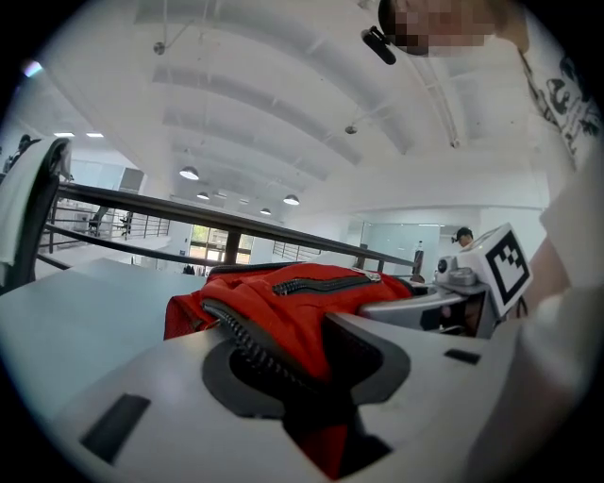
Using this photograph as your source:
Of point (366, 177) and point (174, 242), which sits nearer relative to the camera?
point (366, 177)

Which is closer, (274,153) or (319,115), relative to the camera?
(319,115)

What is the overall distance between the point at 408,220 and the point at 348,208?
2.18 m

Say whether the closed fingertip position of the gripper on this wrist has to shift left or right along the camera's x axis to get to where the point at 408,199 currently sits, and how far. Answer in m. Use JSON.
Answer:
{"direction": "right", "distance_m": 2.305}

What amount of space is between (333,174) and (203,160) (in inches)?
189.35

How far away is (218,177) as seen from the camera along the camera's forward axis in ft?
16.97

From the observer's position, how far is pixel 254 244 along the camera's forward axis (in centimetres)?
722.9

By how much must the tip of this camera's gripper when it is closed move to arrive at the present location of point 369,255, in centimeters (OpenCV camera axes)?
(54.5, 6.6, 105.5)

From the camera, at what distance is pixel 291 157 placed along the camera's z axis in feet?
14.03

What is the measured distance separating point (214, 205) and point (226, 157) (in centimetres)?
264.0

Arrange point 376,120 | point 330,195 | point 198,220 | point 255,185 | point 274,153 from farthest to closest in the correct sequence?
point 255,185, point 330,195, point 274,153, point 376,120, point 198,220

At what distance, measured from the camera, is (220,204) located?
6.04 metres

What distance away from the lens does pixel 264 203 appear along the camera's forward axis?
6.83 metres

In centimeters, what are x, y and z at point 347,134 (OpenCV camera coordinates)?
(102.5, -259.7, 289.8)

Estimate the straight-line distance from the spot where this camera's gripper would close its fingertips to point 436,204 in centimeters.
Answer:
345.2

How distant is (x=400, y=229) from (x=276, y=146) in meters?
5.05

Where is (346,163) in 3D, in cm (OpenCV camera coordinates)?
(132.3, -248.9, 412.6)

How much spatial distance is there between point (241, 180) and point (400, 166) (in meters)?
5.74

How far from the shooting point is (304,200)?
612.3cm

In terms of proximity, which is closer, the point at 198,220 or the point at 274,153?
the point at 198,220

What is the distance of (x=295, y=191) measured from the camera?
617.9 centimetres

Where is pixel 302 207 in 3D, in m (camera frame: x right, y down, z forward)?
(-0.126, -1.523, 6.183)

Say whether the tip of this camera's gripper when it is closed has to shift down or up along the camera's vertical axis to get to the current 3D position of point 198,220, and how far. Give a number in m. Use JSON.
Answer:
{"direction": "up", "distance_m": 0.146}

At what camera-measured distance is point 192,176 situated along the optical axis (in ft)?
9.55

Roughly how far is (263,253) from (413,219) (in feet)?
22.66

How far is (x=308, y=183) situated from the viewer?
18.307 ft

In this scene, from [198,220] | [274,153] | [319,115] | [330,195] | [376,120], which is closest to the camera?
[198,220]
